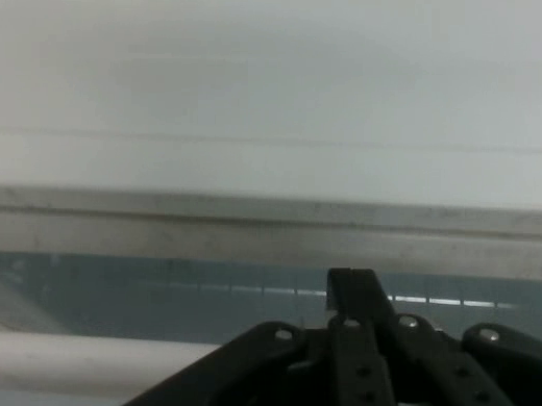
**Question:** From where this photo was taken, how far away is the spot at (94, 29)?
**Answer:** The depth is 22.5 centimetres.

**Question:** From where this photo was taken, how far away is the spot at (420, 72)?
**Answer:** The depth is 21.2 centimetres.

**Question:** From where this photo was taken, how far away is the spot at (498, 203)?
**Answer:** The depth is 19.4 centimetres.

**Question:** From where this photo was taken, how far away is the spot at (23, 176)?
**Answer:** The depth is 20.0 centimetres.

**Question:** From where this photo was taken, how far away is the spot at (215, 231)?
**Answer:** The depth is 21.1 centimetres.

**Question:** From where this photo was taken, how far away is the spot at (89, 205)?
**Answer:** The depth is 20.5 centimetres.

